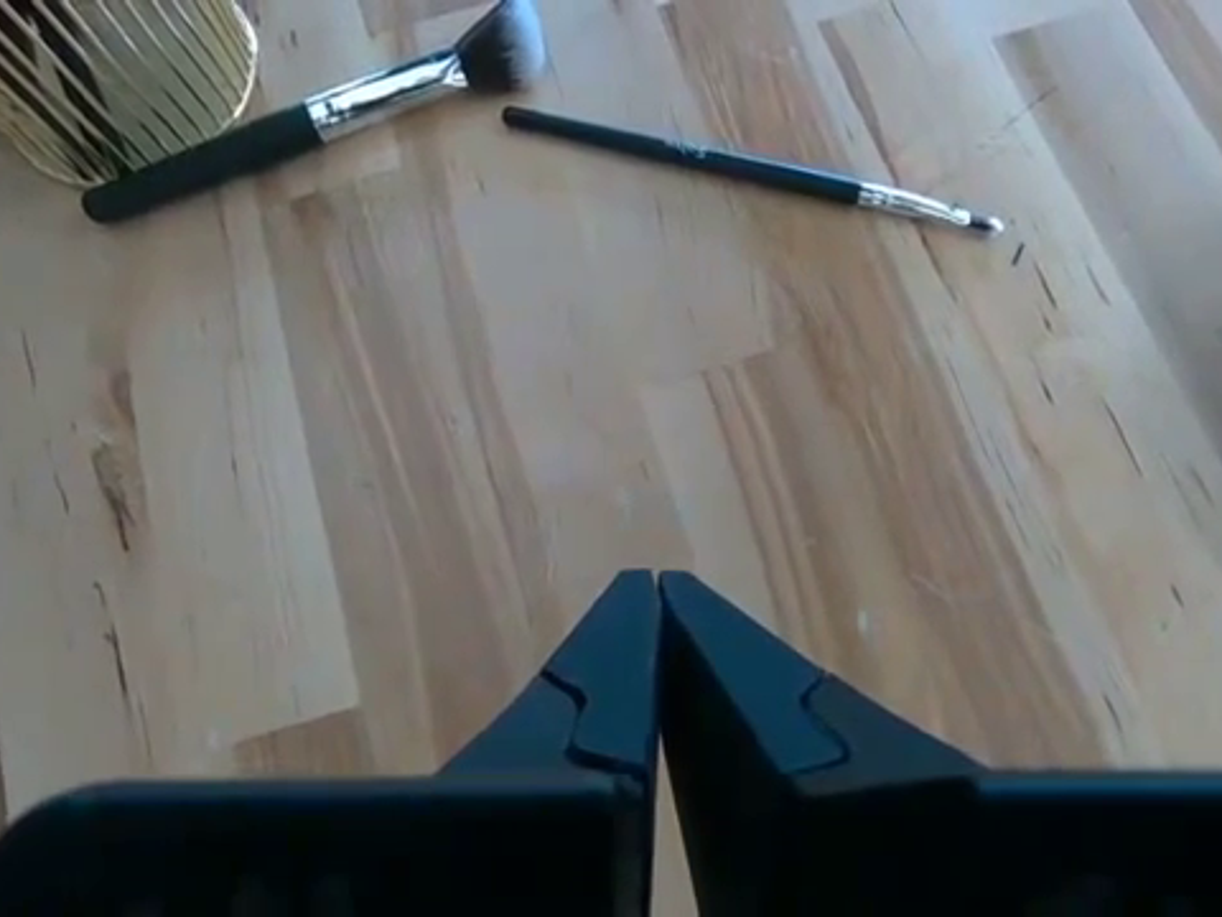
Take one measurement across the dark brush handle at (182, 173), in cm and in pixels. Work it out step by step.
True size ≈ 6.8 cm
Endpoints: (87, 210), (311, 125)
Apparent size = √((311 - 87)² + (210 - 125)²) = 240 px
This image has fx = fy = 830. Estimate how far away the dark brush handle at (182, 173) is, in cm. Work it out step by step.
Depth = focal length × true size / apparent size = 830 × 6.8 / 240 = 23.5 cm
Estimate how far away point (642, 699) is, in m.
0.070
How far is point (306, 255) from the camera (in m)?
0.234
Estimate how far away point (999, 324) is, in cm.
21.9
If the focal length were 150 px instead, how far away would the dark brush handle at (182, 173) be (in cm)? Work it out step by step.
Depth = focal length × true size / apparent size = 150 × 6.8 / 240 = 4.2 cm
